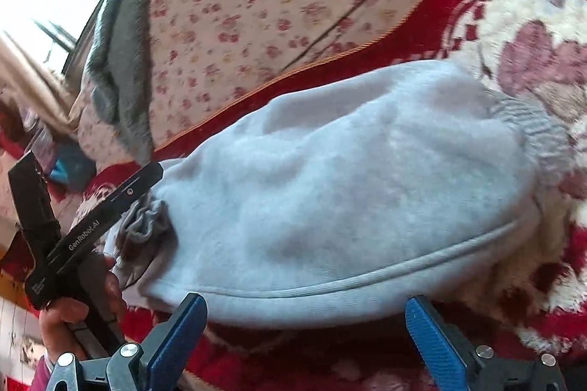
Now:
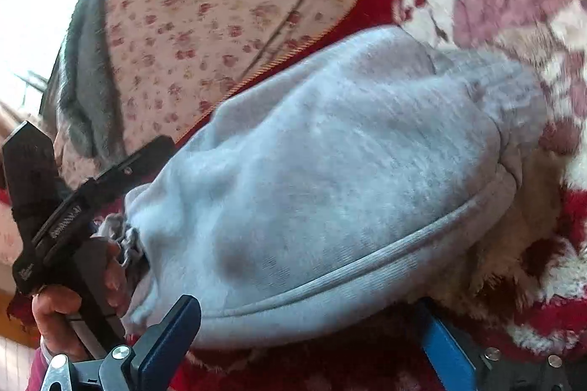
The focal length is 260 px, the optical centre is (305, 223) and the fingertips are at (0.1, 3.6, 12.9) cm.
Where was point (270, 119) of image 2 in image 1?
[343, 122]
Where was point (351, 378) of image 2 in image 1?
[380, 363]
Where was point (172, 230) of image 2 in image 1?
[206, 207]
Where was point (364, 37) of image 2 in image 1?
[430, 66]
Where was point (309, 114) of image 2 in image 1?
[385, 128]
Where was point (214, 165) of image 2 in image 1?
[271, 153]
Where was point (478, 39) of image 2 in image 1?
[520, 85]
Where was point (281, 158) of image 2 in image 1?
[357, 161]
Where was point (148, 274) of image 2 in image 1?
[173, 247]
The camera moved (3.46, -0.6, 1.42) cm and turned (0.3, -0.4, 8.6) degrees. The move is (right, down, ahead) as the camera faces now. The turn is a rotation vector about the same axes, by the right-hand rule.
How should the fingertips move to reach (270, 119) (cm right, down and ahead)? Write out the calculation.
In image 1: (343, 122)
Lens distortion: small
With the camera's turn undone = (343, 122) rotated by (-0.3, 0.4, -8.6) degrees = (329, 119)
Parallax in x = 329 - 270 = 59 px
Pixels from centre = 329 - 305 = 24 px
Depth = (focal length * move right - pixels from centre * move ahead) / parallax = (260 * 3.46 - 24 * 1.42) / 59 = (899.6 - 34.08) / 59 = 865.52 / 59 = 14.7 cm
Right of the camera ~ -2.1 cm
Down from the camera ~ -6.3 cm
Offset = (right, down, depth) - fingertips = (-2.1, -6.3, 14.7) - (0.1, 3.6, 12.9) = (-2.2, -9.9, 1.8) cm
Between the fingers? no
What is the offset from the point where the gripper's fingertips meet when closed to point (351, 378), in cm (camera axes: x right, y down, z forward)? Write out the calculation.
In image 1: (380, 363)
Lens distortion: too large to triangulate
Depth ~ 12.7 cm
Right of the camera ~ 2.6 cm
Down from the camera ~ 8.8 cm
Offset = (right, down, depth) - fingertips = (2.6, 8.8, 12.7) - (0.1, 3.6, 12.9) = (2.5, 5.2, -0.2) cm
Between the fingers? no
